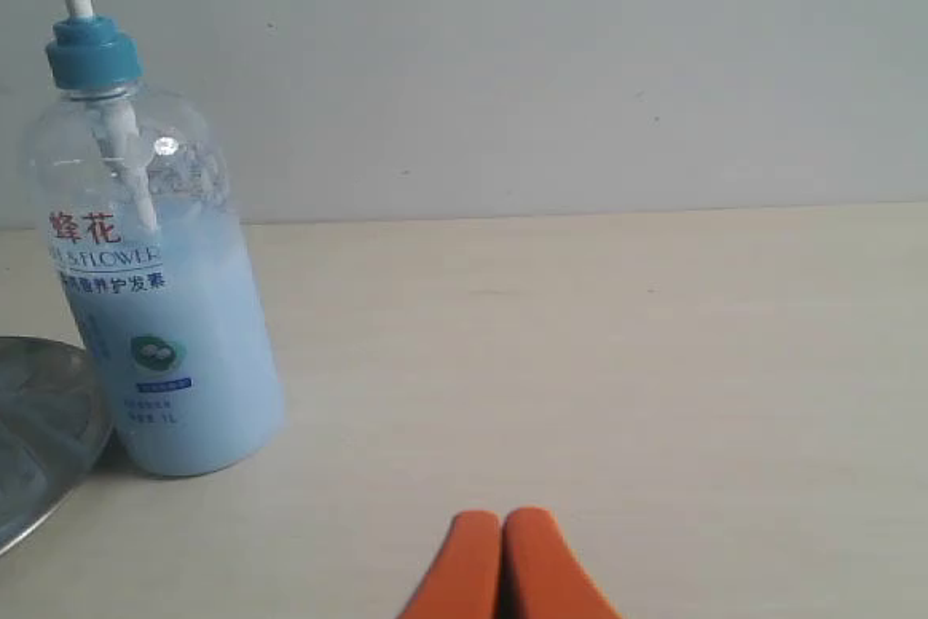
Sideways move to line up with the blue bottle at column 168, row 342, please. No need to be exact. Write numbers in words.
left by fifteen centimetres

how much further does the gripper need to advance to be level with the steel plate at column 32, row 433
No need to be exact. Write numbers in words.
thirty-one centimetres

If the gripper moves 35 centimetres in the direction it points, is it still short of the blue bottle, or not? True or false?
false

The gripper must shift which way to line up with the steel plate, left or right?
left

